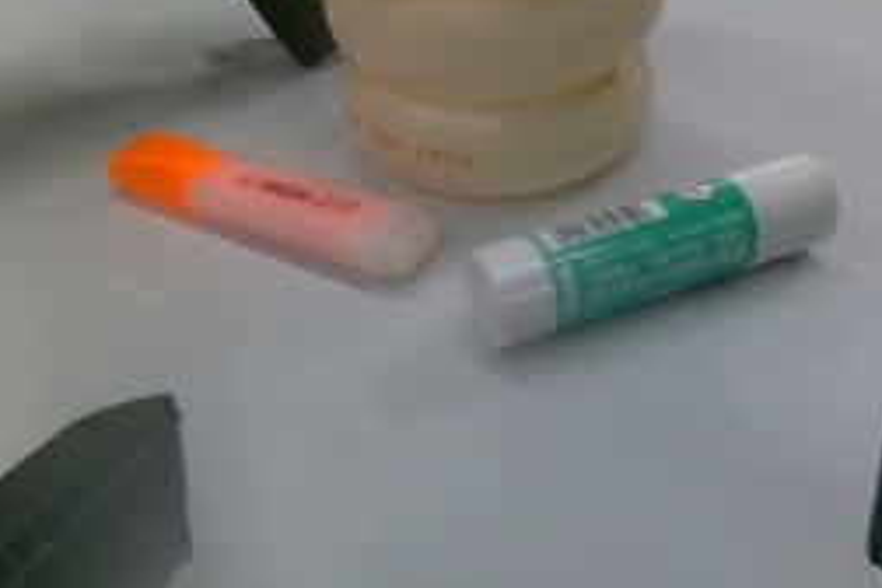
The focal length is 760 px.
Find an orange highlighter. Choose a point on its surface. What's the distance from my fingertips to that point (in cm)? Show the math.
Where the fingertips would meet: at (516, 431), depth ≈ 11.2 cm
Orange highlighter: at (274, 204), depth ≈ 22.3 cm
Forward = object depth - fingertip depth = 22.3 - 11.2 = 11.1 cm
Right of the fingertips ≈ -6.2 cm
Down from the fingertips ≈ -5.8 cm
Straight-line distance = sqrt(forward^2 + right^2 + down^2) = sqrt(11.1^2 + (-6.2)^2 + (-5.8)^2) = 14.0 cm
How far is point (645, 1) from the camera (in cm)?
20.6
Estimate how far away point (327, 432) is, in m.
0.179
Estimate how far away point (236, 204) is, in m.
0.229
